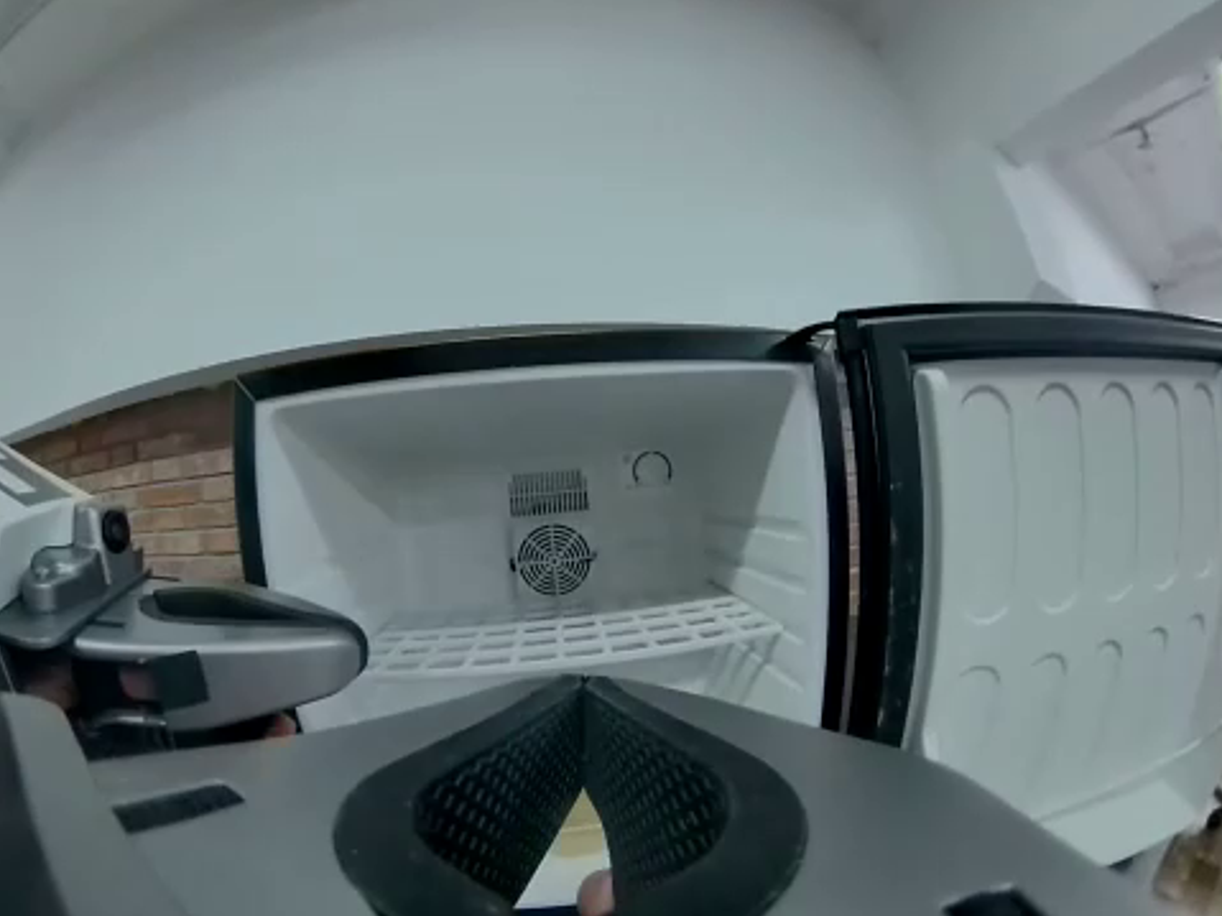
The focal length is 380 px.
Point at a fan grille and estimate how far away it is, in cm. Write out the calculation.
Position in the image: (554, 557)
Edges: (528, 584), (578, 533)
Size in the image = sqrt((578 - 528)^2 + (584 - 533)^2) = 71 px
Real size ≈ 8.2 cm
Depth = focal length * real size / size in the image = 380 * 8.2 / 71 = 43.9 cm
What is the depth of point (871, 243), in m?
0.789
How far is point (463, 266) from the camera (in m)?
0.622
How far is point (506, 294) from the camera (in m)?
0.636
